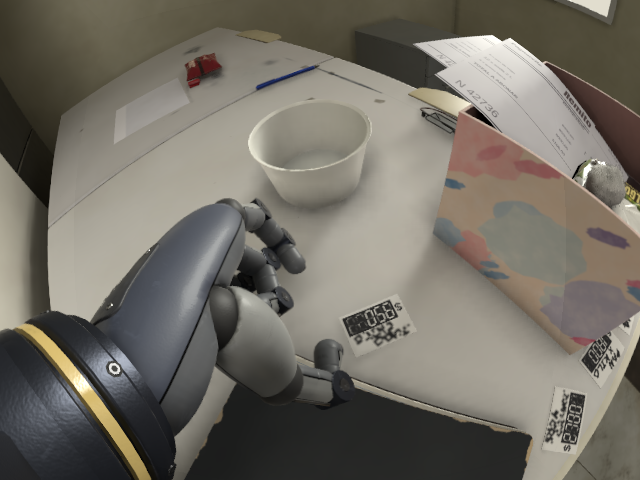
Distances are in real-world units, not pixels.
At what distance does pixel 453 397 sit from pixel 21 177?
3.274 ft

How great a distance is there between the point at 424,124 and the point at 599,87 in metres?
2.169

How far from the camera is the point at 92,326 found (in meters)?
0.061

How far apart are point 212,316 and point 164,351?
0.023 meters

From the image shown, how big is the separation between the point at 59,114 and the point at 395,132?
135.6 centimetres

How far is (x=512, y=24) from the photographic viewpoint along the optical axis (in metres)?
1.621

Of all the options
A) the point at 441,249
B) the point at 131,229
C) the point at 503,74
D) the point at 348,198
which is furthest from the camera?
the point at 131,229

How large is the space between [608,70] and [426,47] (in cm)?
226.2

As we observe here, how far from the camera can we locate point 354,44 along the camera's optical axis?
1664mm

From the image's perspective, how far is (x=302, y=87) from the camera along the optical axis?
0.529m

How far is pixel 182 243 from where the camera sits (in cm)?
10.0

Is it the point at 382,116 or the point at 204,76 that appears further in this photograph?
the point at 204,76

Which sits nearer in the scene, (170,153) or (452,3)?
(170,153)

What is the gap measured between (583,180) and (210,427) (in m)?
0.362

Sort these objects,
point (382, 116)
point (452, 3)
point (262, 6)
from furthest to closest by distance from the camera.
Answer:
point (452, 3), point (262, 6), point (382, 116)

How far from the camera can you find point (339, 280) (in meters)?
0.295

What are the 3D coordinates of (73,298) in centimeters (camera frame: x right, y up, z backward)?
(-32.8, -7.8, -32.3)

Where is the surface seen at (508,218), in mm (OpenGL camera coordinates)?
(144, 16, -210)

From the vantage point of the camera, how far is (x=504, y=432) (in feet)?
0.565

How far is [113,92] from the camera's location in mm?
756

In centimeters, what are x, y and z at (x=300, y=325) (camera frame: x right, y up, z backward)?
(-1.7, -7.7, -27.4)

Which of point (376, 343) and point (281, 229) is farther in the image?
point (376, 343)

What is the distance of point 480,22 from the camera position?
1827mm
